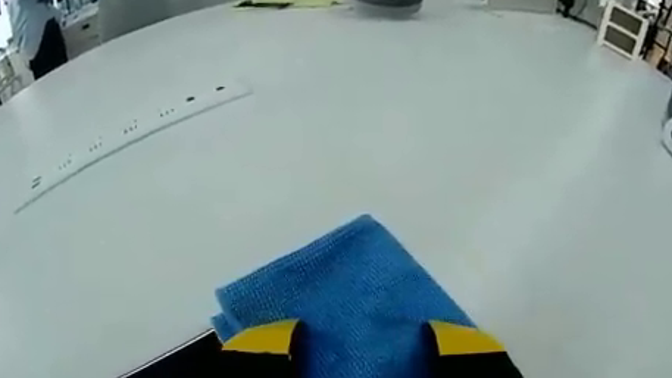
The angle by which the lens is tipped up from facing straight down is 45 deg.
